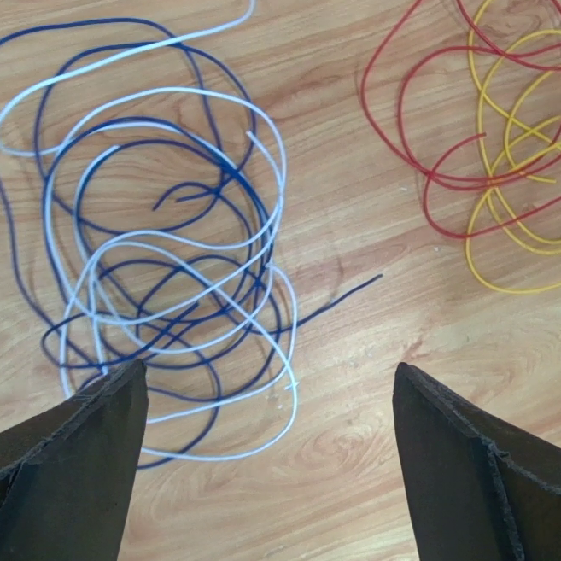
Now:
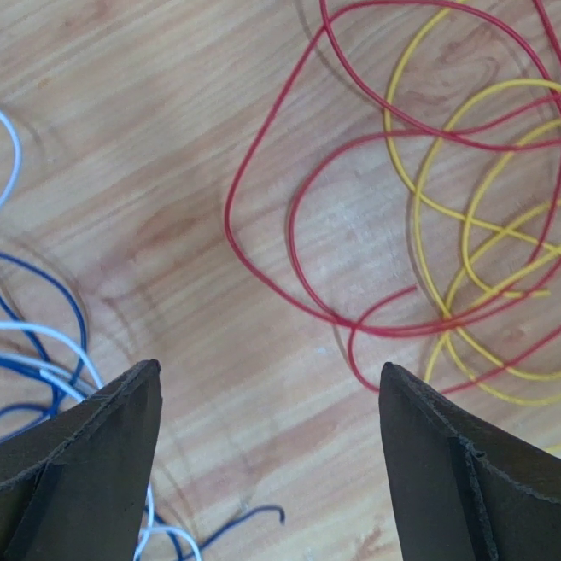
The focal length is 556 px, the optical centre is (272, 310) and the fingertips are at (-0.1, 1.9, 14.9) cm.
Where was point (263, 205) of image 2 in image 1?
[384, 78]
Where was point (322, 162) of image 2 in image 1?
[426, 58]
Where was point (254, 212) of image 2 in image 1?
[378, 81]
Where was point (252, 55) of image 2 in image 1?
out of view
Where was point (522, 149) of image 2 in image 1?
[554, 69]
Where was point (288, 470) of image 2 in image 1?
[366, 277]
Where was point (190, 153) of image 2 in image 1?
[346, 31]
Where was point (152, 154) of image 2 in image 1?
[323, 27]
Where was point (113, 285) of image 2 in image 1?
[277, 110]
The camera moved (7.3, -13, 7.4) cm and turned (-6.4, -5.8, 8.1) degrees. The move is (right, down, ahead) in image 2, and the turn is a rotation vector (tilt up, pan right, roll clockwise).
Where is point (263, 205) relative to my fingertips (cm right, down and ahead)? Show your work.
In image 1: (384, 78)
Lens distortion: small
With the camera's turn undone = (384, 78) rotated by (6.4, 5.8, -8.1) degrees = (411, -25)
Parallax in y = -25 - 205 = -230 px
Pixels from centre = -25 - 310 = -335 px
Depth = (focal length * move down - pixels from centre * move ahead) / parallax = (556 * (-13) - (-335) * 7.4) / (-230) = (-7228 - (-2479)) / (-230) = -4749 / (-230) = 20.6 cm
Right of the camera = (x - centre x) * depth / focal length = (263 - 272) * 20.6 / 556 = -0.3 cm
Down from the camera = (y - centre y) * depth / focal length = (205 - 310) * 20.6 / 556 = -3.9 cm
From the fingertips = (right, down, depth) - fingertips = (-0.3, -3.9, 20.6) - (-0.1, 1.9, 14.9) = (-0.2, -5.8, 5.7) cm
If I closed now, would that point be between the fingertips? no
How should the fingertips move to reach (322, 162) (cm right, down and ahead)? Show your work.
In image 1: (426, 58)
Lens distortion: small
With the camera's turn undone = (426, 58) rotated by (6.4, 5.8, -8.1) degrees = (455, -57)
Parallax in y = -57 - 162 = -219 px
Pixels from centre = -57 - 310 = -367 px
Depth = (focal length * move down - pixels from centre * move ahead) / parallax = (556 * (-13) - (-367) * 7.4) / (-219) = (-7228 - (-2715.8)) / (-219) = -4512.2 / (-219) = 20.6 cm
Right of the camera = (x - centre x) * depth / focal length = (322 - 272) * 20.6 / 556 = 1.9 cm
Down from the camera = (y - centre y) * depth / focal length = (162 - 310) * 20.6 / 556 = -5.5 cm
From the fingertips = (right, down, depth) - fingertips = (1.9, -5.5, 20.6) - (-0.1, 1.9, 14.9) = (2.0, -7.4, 5.7) cm
If I closed now, would that point be between the fingertips? no
